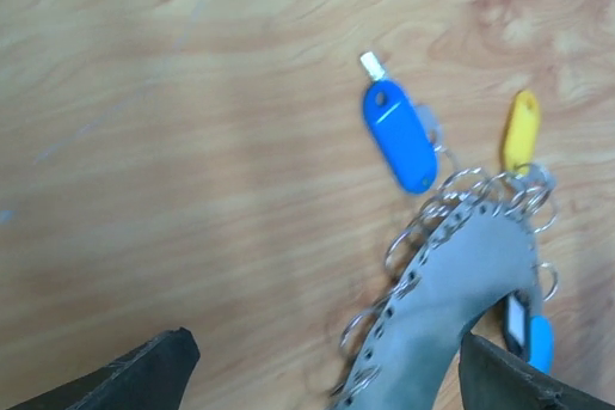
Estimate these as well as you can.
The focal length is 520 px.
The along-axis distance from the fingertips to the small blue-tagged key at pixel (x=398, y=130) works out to 3.7 inches.
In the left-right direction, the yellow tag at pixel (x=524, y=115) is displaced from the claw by 4.1 inches right.
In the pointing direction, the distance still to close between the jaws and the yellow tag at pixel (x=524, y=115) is 6.0 inches.
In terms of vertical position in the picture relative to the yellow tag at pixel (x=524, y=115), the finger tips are further down.
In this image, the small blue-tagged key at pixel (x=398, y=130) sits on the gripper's right.
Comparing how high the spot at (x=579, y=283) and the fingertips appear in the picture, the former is higher.
